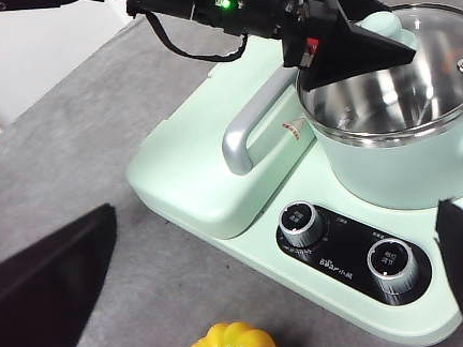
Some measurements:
Distance of the pumpkin at (229, 342) from the gripper fingertips? Measure in cm.
29.2
The mint-green steamer pot at (411, 135) right of the gripper? Yes or no?
yes
depth of the mint-green steamer pot at (411, 135)
Measure in cm.
33.3
Along the approach axis only, how far from the fingertips to the silver handle at (235, 141)? Measure in cm.
28.0
If you want to line up with the silver handle at (235, 141), is it a left or a right move?
left
